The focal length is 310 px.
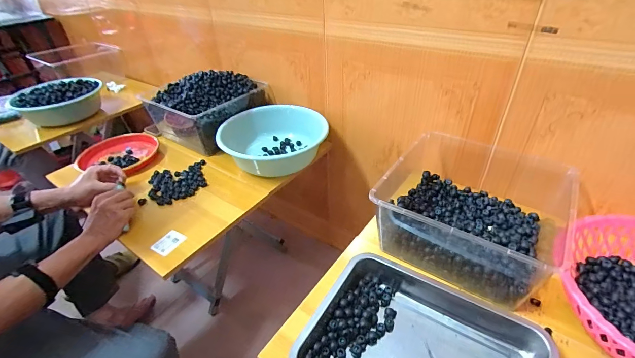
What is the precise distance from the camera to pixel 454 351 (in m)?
0.47

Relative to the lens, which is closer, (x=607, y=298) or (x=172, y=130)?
(x=607, y=298)

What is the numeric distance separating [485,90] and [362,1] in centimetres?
33.7

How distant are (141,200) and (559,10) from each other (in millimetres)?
957

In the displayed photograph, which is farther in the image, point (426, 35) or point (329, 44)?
point (329, 44)

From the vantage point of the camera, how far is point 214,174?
89.4 cm

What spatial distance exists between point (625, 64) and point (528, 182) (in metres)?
0.27

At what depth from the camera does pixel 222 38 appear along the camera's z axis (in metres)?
1.09

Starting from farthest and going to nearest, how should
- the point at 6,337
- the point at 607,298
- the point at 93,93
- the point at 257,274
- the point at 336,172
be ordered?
the point at 93,93
the point at 257,274
the point at 336,172
the point at 6,337
the point at 607,298

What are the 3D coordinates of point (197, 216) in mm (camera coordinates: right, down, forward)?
(-285, 88, 740)

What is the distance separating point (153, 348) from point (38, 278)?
0.26 meters

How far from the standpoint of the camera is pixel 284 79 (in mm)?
982

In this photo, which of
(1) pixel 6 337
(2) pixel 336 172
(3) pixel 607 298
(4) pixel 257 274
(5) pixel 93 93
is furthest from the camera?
(5) pixel 93 93

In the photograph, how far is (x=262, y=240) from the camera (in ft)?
3.97

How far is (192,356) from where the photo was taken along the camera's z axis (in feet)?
3.35

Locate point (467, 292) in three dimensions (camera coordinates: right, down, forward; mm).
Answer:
(262, 198, 546)

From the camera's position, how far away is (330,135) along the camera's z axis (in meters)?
0.95

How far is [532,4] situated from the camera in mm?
540

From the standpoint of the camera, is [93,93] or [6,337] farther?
[93,93]

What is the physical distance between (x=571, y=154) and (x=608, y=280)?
0.788 ft

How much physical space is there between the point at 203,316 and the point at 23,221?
587mm

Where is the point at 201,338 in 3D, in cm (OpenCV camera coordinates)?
(-39.0, 53.6, 105.3)

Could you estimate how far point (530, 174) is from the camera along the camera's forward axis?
68.2cm
